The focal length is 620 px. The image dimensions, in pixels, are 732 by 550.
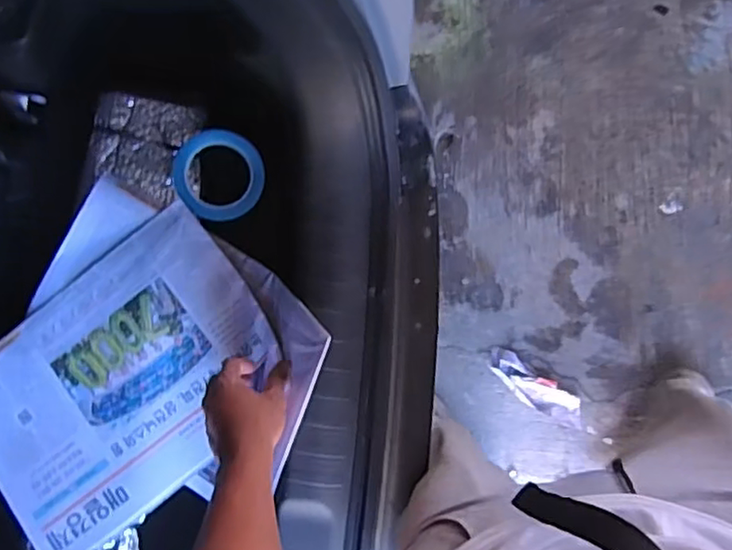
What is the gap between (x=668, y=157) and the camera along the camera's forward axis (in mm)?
1377

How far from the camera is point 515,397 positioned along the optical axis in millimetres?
1329

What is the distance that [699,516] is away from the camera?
485mm

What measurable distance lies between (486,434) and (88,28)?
3.490ft

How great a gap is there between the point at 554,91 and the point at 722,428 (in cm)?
92.2

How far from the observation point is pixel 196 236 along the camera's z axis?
74.0cm

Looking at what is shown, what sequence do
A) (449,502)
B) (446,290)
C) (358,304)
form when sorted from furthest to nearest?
(446,290) > (358,304) > (449,502)

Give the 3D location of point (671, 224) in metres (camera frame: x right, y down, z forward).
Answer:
(0.612, -0.102, 1.354)

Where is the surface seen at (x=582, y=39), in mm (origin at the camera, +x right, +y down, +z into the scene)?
(457, -505, 1412)

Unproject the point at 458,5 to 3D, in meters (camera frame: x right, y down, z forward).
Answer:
(0.197, -0.591, 1.409)

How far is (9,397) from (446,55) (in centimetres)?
111.0

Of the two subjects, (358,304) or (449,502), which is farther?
(358,304)

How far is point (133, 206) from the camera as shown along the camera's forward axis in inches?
29.37

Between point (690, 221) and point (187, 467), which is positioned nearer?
point (187, 467)

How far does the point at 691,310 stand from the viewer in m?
1.34

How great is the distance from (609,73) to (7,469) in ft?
4.41

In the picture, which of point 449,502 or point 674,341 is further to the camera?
point 674,341

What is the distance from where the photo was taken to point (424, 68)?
139.1 centimetres

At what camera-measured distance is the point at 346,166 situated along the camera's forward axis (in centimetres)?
68.2

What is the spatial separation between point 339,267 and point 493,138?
0.80m

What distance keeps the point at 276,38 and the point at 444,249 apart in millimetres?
833

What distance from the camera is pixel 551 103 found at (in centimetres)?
139.2

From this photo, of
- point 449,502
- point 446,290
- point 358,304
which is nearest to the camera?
point 449,502
